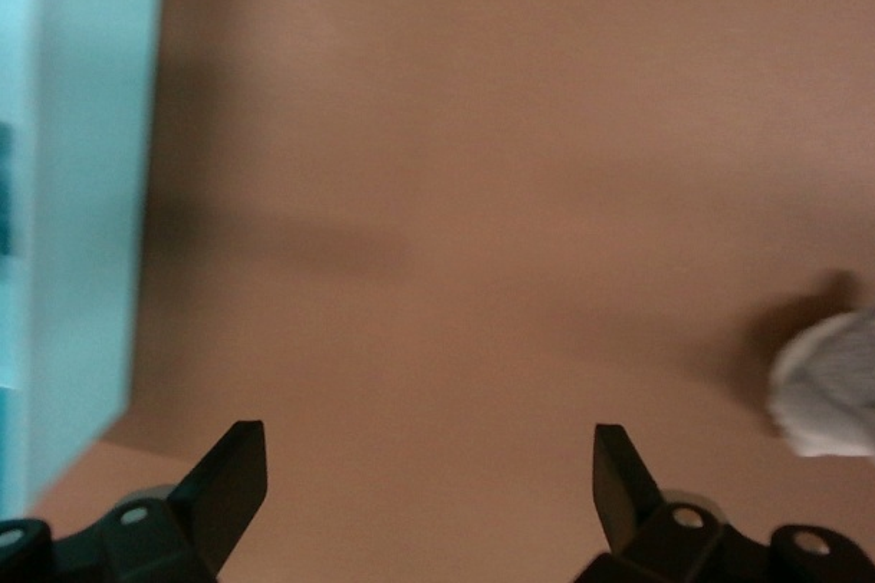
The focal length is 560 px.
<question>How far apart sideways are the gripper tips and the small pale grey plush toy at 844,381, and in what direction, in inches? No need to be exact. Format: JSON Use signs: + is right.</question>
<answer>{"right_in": 9}</answer>
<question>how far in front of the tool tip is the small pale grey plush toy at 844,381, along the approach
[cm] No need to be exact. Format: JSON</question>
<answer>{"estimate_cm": 15}</answer>
